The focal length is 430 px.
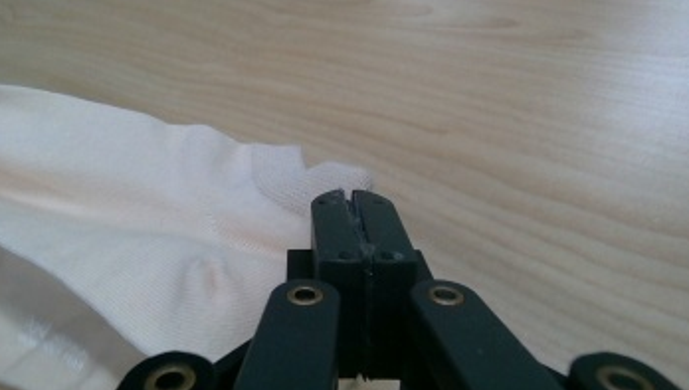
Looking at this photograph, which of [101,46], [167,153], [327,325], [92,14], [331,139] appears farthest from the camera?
[92,14]

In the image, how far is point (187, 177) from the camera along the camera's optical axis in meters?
0.16

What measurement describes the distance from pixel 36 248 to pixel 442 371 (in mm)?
136

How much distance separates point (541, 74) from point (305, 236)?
155 millimetres

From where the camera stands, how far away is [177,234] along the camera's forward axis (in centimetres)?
15.3

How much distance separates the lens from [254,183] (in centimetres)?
16.2

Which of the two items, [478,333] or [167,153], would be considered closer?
[478,333]

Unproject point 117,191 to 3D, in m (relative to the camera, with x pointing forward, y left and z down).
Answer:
(0.158, 0.086, -0.002)

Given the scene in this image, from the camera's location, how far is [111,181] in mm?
158

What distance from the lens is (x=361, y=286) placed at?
3.14 inches

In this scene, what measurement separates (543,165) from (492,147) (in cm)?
2.2

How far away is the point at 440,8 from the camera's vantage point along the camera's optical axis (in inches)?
10.57

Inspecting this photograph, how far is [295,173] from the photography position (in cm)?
16.1

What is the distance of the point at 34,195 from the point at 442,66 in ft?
0.66

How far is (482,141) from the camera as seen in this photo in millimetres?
199

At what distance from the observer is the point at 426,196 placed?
0.18 metres

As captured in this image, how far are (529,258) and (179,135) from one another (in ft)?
0.47

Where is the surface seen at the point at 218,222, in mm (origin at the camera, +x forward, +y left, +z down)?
(152, 45, 10)

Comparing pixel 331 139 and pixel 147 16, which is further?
pixel 147 16

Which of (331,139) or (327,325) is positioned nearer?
(327,325)

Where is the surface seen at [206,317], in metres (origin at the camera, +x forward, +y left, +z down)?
(0.117, 0.038, 0.034)

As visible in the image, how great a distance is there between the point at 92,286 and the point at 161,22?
0.25 metres

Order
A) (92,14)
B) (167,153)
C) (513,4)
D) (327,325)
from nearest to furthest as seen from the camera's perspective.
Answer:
(327,325)
(167,153)
(513,4)
(92,14)
